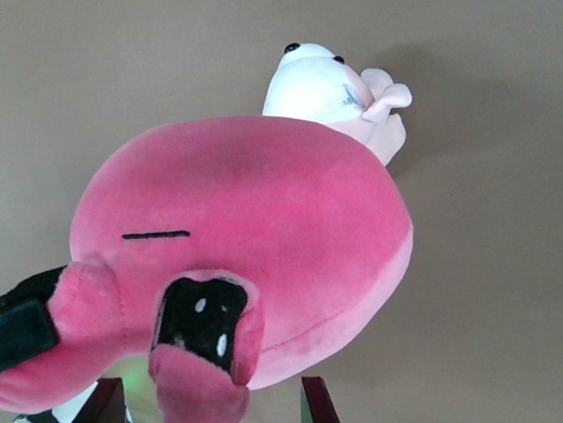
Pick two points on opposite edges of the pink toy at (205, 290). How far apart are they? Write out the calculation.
Physical size ≈ 12.3 cm
Opposite edges: (75, 217), (326, 357)
Apparent size = √((326 - 75)² + (357 - 217)²) = 287 px
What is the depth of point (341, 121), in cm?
37.6
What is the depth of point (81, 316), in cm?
15.9
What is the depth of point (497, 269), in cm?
51.2
